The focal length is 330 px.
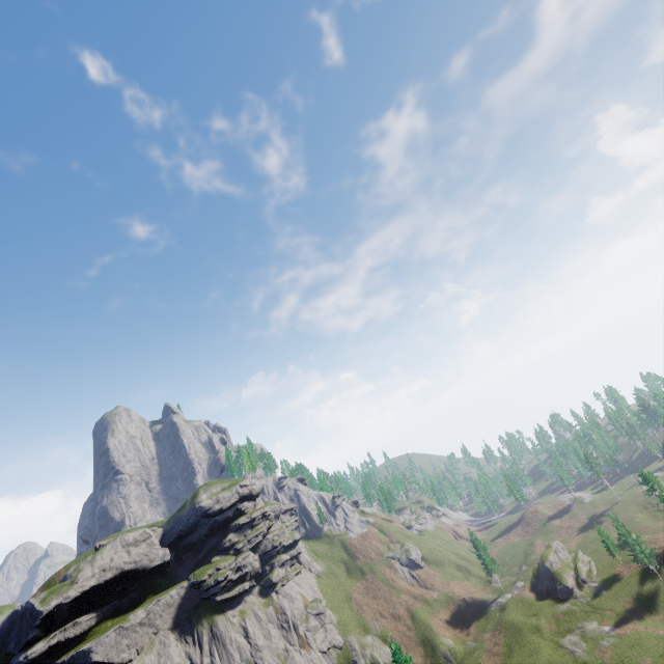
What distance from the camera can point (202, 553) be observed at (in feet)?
234

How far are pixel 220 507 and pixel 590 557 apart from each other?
78.5 metres

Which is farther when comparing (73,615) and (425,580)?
(425,580)

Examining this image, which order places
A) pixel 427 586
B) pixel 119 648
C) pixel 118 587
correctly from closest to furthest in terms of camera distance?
pixel 119 648
pixel 118 587
pixel 427 586

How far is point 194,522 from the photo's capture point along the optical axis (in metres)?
70.5

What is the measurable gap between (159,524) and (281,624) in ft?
113

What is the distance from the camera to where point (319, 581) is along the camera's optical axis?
254 ft

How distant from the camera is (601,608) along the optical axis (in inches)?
2153

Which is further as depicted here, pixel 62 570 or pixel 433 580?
pixel 433 580

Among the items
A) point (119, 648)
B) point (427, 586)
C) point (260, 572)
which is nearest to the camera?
point (119, 648)

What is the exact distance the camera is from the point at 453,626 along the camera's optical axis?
67562 millimetres

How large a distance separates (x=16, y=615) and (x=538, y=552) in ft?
344

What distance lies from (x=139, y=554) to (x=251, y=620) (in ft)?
82.2

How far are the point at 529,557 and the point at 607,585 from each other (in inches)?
858

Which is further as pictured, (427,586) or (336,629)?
(427,586)

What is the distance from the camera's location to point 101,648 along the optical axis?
5278 cm

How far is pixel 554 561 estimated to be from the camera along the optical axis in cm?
6638

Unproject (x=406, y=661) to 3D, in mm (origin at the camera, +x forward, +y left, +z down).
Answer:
(31672, -7077, 31424)

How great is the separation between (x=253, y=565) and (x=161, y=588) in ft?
57.9

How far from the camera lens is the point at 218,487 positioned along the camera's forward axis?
253 feet

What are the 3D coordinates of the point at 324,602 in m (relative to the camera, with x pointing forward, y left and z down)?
(70.00, 1.64, 56.98)

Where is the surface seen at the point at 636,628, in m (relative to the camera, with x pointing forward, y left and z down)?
(48.25, -44.25, 43.05)

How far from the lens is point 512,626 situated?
59.3 metres
